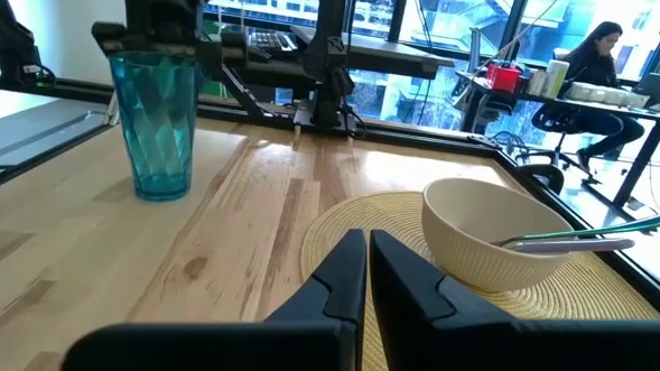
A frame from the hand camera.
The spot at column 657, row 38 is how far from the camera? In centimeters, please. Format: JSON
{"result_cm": 325}
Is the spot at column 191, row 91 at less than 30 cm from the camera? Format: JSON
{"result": false}
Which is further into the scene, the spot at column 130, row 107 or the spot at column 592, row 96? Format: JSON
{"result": "spot at column 592, row 96"}
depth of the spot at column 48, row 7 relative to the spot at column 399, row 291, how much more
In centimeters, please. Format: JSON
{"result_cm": 257}
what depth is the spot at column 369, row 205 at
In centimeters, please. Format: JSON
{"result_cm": 49}
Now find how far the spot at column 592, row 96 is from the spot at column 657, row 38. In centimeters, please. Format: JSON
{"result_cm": 118}
